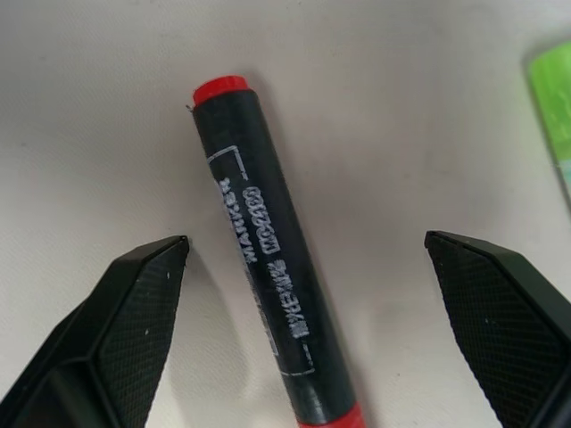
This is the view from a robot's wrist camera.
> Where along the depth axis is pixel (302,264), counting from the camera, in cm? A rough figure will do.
9 centimetres.
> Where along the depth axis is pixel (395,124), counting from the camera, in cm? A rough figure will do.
11 centimetres.
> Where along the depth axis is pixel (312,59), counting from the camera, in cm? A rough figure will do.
11 centimetres.
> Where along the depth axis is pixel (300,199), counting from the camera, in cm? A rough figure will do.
11 centimetres.
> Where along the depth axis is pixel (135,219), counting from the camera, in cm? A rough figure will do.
10 centimetres.
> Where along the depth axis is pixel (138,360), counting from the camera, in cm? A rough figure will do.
7 centimetres.
